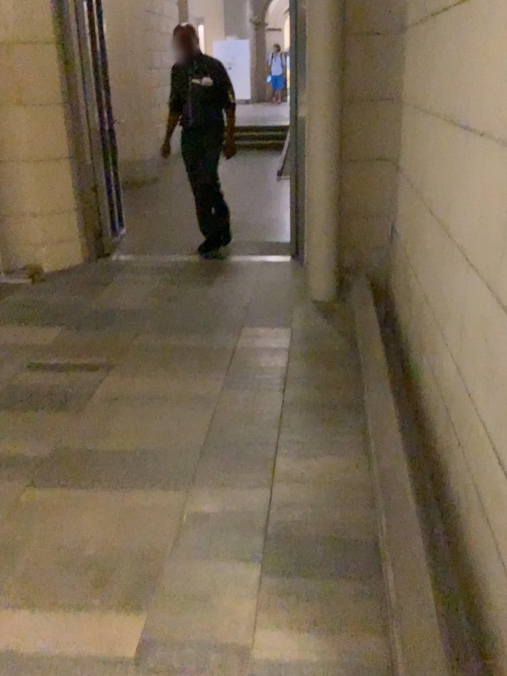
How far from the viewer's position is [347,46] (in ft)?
15.0

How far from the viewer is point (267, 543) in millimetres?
2216

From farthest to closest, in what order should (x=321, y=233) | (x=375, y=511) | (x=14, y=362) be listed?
(x=321, y=233) → (x=14, y=362) → (x=375, y=511)

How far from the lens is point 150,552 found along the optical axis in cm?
219

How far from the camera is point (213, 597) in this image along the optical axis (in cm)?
200

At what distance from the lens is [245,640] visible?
1.85m

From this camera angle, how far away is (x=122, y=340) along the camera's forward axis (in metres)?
3.89

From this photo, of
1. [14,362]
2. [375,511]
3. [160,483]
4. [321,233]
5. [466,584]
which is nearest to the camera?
[466,584]

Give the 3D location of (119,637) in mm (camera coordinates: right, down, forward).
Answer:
(-360, 805, 1869)

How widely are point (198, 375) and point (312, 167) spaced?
1.55 m

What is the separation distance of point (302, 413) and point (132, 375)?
948mm

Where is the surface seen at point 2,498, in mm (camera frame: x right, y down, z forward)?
(-901, 576, 2481)

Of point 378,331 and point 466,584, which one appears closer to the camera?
point 466,584

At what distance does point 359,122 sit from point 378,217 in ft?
2.30

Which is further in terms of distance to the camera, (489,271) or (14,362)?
(14,362)

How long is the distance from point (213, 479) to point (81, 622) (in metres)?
0.77

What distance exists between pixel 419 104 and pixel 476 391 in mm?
1673

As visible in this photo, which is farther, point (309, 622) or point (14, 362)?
point (14, 362)

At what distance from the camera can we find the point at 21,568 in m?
2.14

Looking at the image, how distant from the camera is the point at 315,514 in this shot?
2347mm

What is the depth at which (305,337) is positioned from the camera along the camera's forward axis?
385 cm

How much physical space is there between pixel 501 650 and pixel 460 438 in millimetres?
655

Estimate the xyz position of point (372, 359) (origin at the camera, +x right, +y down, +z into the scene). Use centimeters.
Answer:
(60, 11, 341)
